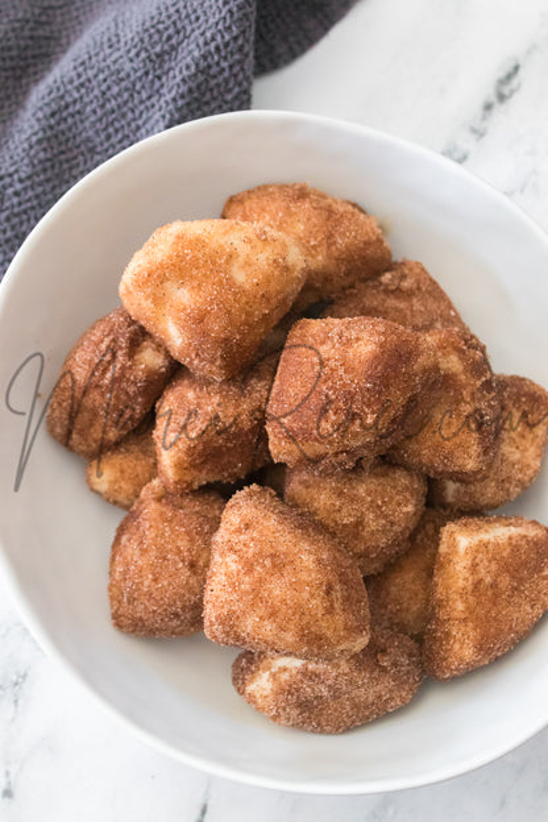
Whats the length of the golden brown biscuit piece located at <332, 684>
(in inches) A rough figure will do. Looks like 2 inches.
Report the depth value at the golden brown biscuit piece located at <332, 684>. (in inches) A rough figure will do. That's 13 inches.
